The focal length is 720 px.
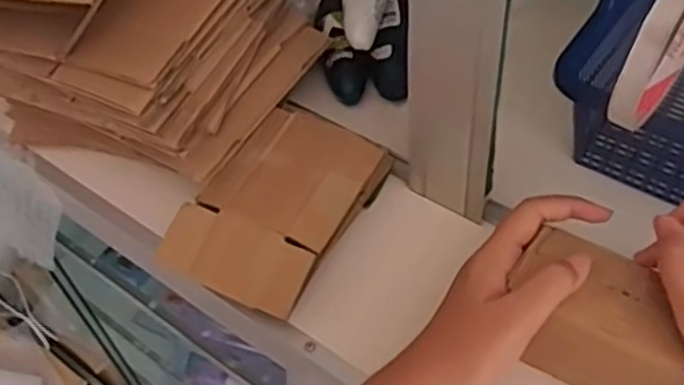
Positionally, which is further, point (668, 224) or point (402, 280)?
point (402, 280)

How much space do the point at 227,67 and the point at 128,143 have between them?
3.63 inches

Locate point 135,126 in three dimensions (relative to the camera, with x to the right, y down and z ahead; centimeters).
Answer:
(-13.7, -4.3, 47.6)

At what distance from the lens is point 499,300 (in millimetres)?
375

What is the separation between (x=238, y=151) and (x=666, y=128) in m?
0.320

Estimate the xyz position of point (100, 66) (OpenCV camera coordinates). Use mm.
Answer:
(-166, -86, 494)

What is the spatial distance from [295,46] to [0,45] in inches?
8.24

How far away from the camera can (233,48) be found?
521 mm

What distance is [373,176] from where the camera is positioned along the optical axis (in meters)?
0.506

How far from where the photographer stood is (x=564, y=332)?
0.383 m

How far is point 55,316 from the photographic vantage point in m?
1.479

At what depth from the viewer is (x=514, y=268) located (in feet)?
1.292

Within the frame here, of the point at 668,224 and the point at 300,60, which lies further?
the point at 300,60

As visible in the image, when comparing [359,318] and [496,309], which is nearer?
[496,309]

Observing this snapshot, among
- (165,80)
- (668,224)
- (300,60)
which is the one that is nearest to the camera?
(668,224)

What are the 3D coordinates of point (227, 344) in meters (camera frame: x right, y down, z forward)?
(-0.149, 0.199, 0.941)

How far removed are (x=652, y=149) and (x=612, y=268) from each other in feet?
0.596

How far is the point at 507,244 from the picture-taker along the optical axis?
396 mm

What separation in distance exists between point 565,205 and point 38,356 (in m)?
1.243

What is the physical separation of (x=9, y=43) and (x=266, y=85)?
179mm

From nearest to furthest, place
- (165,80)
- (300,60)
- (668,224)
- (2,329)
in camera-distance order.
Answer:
(668,224), (165,80), (300,60), (2,329)

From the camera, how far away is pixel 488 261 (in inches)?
15.46

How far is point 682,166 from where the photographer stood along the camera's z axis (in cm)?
52.3
